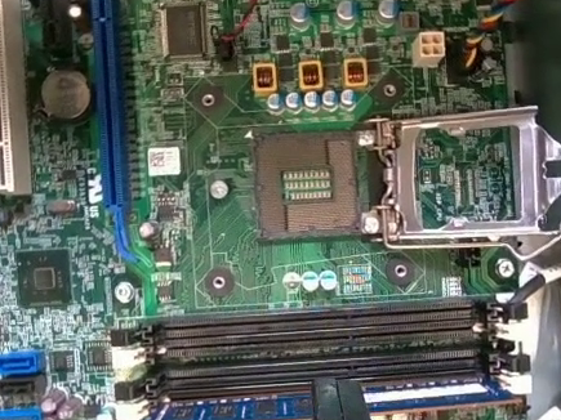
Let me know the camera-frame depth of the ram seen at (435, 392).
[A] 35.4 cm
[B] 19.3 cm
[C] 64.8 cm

B

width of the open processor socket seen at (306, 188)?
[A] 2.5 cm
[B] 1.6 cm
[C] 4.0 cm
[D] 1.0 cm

C

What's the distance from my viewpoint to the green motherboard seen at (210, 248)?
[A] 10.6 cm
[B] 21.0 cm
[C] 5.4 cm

B

